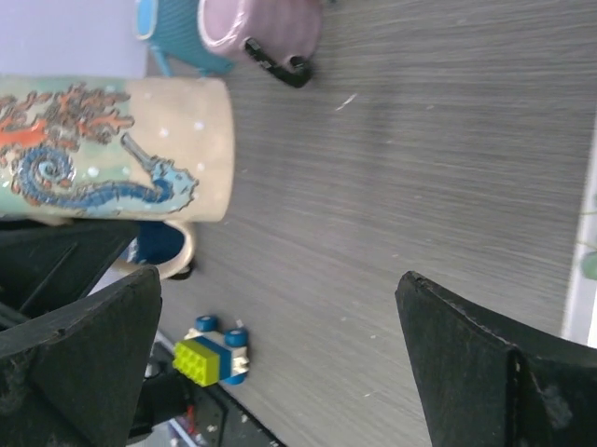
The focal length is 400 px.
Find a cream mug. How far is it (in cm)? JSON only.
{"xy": [105, 148], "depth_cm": 20.6}
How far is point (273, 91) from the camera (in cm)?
43.7
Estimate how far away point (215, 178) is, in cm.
22.8
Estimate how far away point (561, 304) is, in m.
0.255
